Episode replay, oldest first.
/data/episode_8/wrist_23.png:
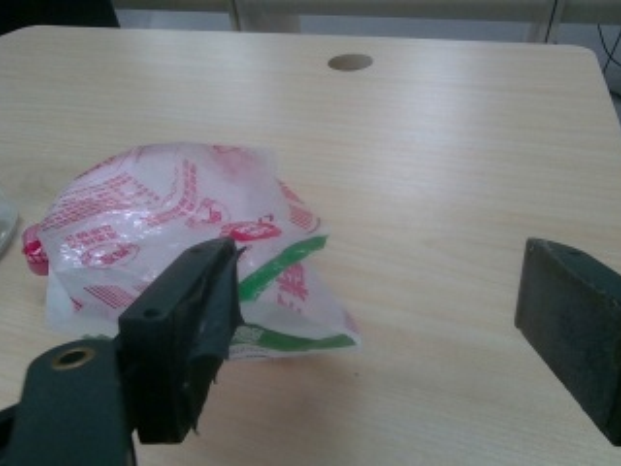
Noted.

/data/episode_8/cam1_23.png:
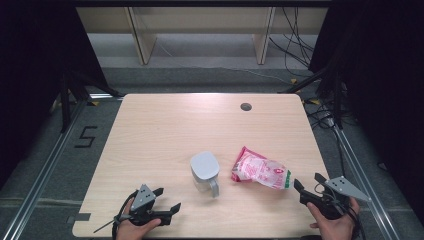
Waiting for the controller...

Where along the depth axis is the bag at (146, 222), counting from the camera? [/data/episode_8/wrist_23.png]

184 mm.

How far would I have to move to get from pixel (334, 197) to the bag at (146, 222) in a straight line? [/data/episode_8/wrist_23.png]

138 mm.

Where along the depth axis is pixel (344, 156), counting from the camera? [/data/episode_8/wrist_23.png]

325 mm.

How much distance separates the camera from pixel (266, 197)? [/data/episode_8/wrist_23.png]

175 mm.

